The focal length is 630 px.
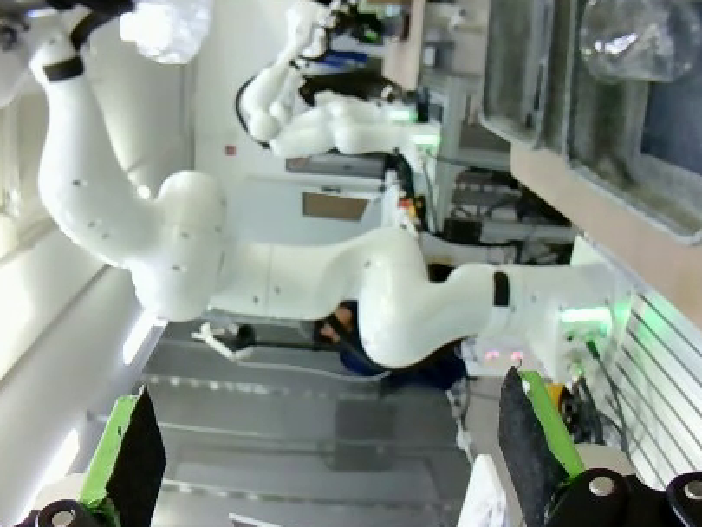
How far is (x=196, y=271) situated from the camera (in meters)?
0.819

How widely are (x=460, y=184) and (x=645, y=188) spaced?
2.010 m

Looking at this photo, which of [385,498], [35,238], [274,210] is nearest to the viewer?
[35,238]

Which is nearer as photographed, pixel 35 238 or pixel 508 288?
pixel 508 288

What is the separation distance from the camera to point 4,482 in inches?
108.34

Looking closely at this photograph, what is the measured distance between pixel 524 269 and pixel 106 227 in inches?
24.15

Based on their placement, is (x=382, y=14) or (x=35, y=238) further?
(x=35, y=238)

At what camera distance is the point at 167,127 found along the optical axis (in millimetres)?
5369

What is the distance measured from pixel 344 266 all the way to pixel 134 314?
4.296 metres

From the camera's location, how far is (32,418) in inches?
121.86

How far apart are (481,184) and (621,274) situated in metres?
1.789

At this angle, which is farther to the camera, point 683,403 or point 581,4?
point 683,403

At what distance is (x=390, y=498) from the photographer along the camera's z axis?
418.1 centimetres

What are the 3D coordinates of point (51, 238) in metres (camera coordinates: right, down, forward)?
(-1.616, -0.123, 3.169)

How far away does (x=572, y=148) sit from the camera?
629 millimetres

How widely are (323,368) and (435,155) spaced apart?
10.920 feet

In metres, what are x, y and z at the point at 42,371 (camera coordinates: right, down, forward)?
(-1.704, 0.623, 3.215)

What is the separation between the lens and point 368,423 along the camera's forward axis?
15.816ft

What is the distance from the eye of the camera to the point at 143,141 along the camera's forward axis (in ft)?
15.544

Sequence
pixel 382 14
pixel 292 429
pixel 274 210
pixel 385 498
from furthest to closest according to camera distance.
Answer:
pixel 274 210
pixel 292 429
pixel 385 498
pixel 382 14

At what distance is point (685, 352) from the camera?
2.368 ft

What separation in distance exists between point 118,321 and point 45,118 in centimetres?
197.5

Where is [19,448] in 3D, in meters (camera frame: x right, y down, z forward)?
(-1.729, 1.002, 2.946)
